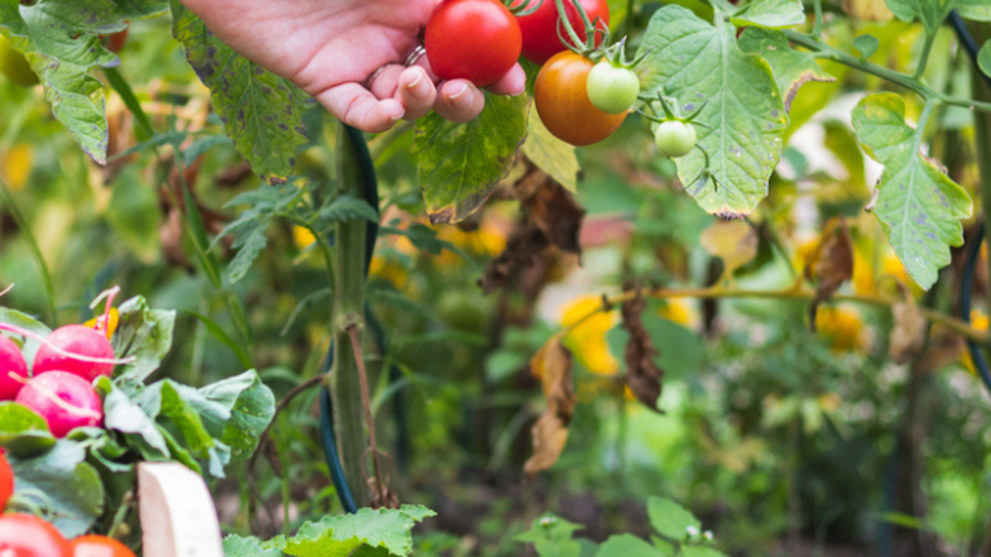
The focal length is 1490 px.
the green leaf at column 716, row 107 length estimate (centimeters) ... 12.0
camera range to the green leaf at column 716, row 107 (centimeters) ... 82.9
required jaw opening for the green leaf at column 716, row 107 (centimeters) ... 5.6
